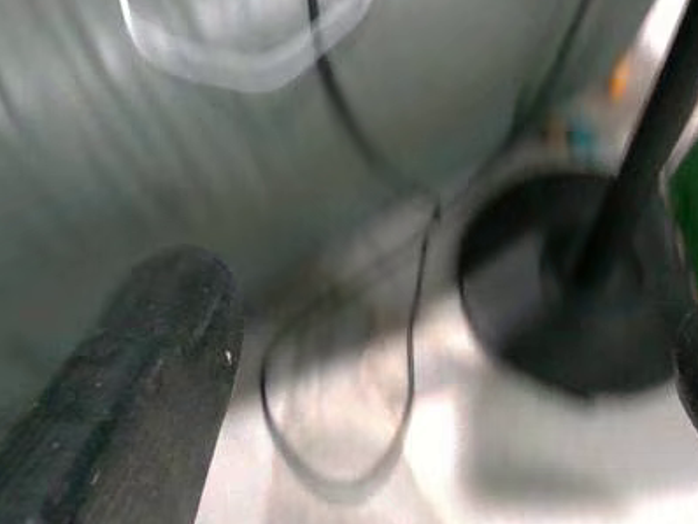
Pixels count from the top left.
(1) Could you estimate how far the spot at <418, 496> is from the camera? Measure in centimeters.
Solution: 71.4 cm
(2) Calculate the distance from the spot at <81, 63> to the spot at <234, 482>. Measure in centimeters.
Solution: 45.4 cm
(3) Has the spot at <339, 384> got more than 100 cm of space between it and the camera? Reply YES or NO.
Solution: NO
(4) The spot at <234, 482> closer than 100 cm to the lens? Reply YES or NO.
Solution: YES
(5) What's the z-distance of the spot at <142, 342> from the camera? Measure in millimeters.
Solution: 77 mm
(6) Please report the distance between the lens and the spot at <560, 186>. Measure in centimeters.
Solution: 82.9 cm
